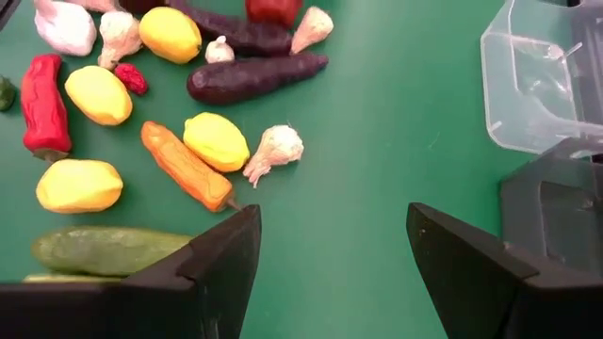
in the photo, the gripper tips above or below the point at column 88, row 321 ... above
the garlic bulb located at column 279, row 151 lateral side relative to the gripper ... left
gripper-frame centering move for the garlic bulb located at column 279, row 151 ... left by 3.3 cm and down by 3.8 cm
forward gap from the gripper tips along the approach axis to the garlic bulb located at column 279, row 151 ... 20.6 cm
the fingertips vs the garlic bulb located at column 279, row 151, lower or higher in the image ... lower
